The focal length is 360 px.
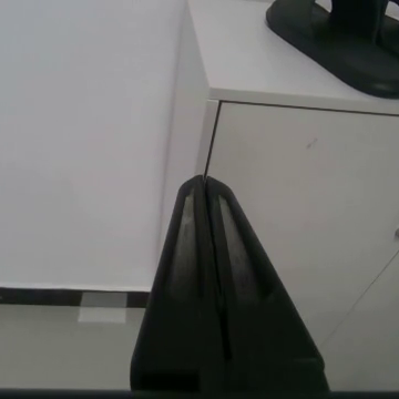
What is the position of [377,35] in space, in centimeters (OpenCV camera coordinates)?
(19.7, -18.3, 41.3)

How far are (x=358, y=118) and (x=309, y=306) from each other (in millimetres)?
324

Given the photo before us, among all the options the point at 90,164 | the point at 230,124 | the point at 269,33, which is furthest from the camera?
the point at 90,164

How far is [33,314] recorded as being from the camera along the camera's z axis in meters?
0.957

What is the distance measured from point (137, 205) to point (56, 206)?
0.173 metres

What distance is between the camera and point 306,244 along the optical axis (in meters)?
0.449

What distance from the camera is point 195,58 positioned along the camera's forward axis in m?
0.377

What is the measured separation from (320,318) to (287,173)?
324 mm

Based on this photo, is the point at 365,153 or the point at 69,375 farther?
the point at 69,375

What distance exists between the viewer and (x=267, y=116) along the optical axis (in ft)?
1.050

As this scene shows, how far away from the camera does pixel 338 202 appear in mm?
404

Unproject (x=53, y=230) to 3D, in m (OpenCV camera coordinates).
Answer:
(-0.339, 0.071, 0.805)

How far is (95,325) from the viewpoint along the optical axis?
97.4 cm

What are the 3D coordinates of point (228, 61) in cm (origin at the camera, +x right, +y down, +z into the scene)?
(2.6, -13.0, 34.2)

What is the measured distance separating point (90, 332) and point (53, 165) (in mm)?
508

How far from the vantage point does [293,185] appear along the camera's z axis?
1.243ft

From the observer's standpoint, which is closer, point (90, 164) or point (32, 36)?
point (32, 36)

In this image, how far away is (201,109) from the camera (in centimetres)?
32.4

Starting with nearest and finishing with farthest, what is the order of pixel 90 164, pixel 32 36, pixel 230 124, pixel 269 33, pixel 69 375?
pixel 230 124 → pixel 269 33 → pixel 32 36 → pixel 90 164 → pixel 69 375

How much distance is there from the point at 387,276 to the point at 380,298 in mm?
61

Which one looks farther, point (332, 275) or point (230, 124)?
point (332, 275)

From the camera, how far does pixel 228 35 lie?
40.7 cm

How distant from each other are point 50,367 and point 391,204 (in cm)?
86.8
